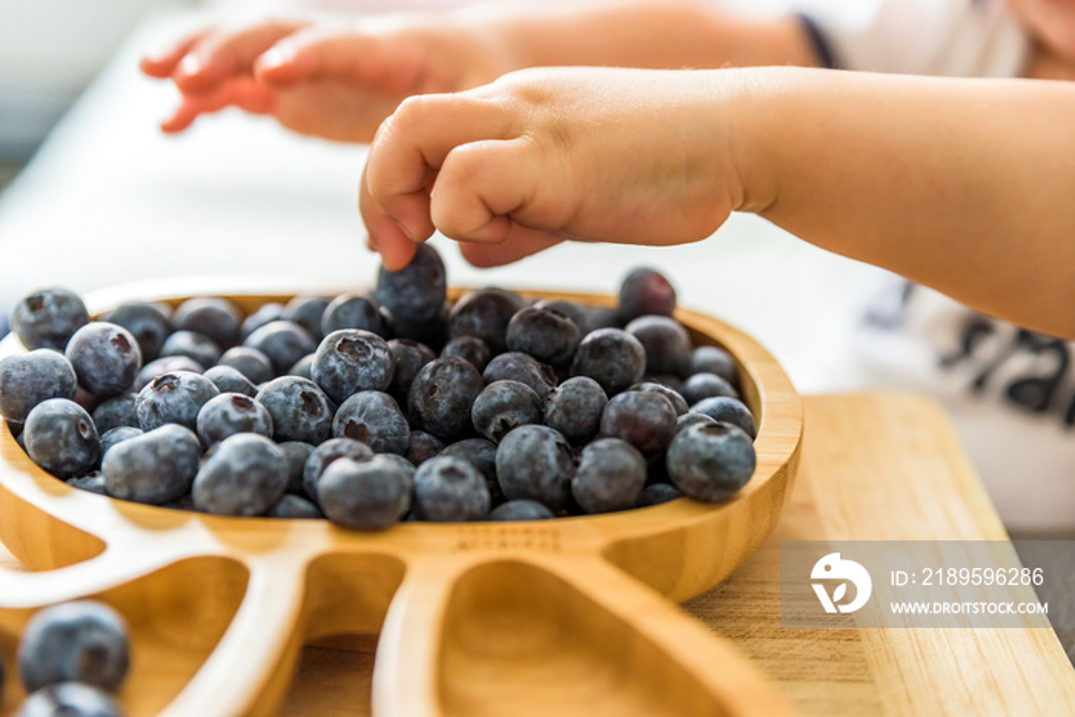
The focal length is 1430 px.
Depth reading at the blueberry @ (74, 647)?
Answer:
22.3 cm
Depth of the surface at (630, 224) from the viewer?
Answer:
30.2 cm
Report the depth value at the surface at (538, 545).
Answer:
24.6 cm
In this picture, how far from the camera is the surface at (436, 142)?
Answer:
29.0 cm
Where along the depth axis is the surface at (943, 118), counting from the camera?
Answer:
31.3 cm
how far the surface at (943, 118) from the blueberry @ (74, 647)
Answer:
20.8 cm
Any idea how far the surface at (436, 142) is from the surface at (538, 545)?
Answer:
9.1 cm
